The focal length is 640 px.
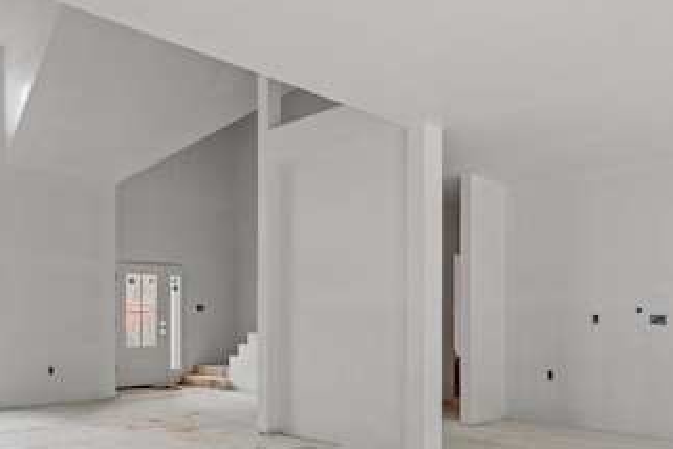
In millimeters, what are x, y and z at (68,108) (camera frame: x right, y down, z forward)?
(-3203, -1350, 7929)

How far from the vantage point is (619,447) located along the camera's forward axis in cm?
578

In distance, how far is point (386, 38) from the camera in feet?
12.8

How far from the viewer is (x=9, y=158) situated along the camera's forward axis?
835 centimetres

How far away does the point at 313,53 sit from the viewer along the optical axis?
13.4ft

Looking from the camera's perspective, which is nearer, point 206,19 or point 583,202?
point 206,19

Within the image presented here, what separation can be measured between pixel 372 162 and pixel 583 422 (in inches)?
148

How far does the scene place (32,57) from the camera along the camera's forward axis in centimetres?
788

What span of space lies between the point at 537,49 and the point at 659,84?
3.73 ft

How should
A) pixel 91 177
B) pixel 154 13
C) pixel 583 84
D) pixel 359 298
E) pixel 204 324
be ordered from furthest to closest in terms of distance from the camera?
pixel 204 324, pixel 91 177, pixel 359 298, pixel 583 84, pixel 154 13

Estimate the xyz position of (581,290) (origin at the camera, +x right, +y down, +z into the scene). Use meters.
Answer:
(2.71, 0.75, 7.11)

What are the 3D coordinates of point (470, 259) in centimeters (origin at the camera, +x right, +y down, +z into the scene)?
(154, 42, 740)

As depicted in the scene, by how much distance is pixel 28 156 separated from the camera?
27.6 feet

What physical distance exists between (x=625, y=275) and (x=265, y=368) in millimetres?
3890

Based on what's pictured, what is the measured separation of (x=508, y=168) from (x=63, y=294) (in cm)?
601

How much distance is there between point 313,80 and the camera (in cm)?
454

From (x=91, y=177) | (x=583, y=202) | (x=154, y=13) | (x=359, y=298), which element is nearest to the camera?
(x=154, y=13)

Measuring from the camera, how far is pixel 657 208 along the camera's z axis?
21.7 feet

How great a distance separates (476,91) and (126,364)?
760cm

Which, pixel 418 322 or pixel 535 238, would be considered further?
pixel 535 238

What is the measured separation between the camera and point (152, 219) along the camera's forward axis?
10800 mm

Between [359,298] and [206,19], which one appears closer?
[206,19]

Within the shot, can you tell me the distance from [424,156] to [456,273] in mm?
4180
